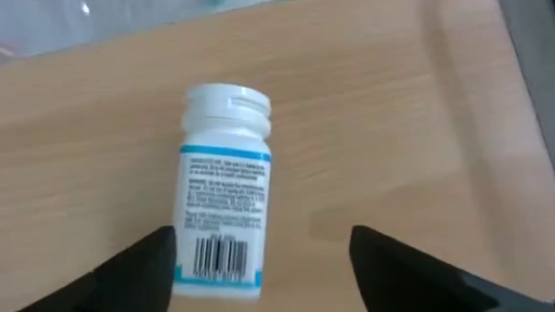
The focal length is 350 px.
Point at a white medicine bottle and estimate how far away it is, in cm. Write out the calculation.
Pixel: (221, 187)
Endpoints: (214, 296), (230, 85)
Apparent span = sqrt((230 - 214)^2 + (296 - 85)^2) = 212 px
Physical span ≈ 7.6 cm
Distance = focal length * physical span / apparent span = 350 * 7.6 / 212 = 12.5 cm
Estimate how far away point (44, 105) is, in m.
0.176
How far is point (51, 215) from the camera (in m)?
0.172
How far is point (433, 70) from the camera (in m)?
0.188
